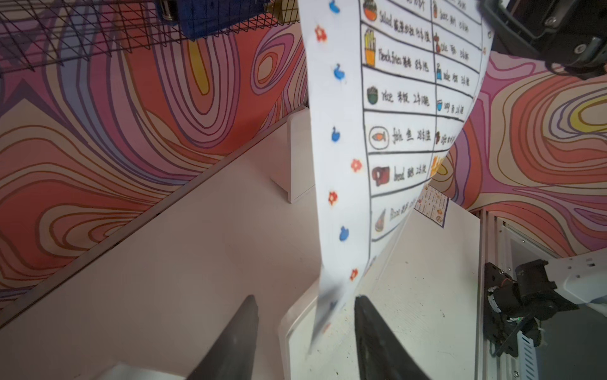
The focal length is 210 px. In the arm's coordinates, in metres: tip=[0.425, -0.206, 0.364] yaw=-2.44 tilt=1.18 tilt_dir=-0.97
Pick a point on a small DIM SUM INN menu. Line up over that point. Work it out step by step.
Small DIM SUM INN menu: at (397, 56)
Where the gripper would land: (279, 335)
Offset right in the image ≈ 0.033 m
Offset up in the image ≈ 0.096 m
Image right, in the arm's axes = (cos(yaw), sin(yaw)) = (cos(-2.44), sin(-2.44)) = (-0.764, -0.645)
Image up, in the arm's axes = (-sin(yaw), cos(yaw)) = (0.645, -0.764)
Move = offset right × image right + offset up × image up = 0.033 × (-0.764, -0.645) + 0.096 × (0.645, -0.764) = (0.037, -0.095) m
Target = tip + move = (0.425, -0.206) + (0.037, -0.095) = (0.462, -0.301) m
Distance to move = √(0.037² + (-0.095)²) = 0.102 m
Lined up before the move (within 0.02 m)? 0.102 ≥ 0.02, so no
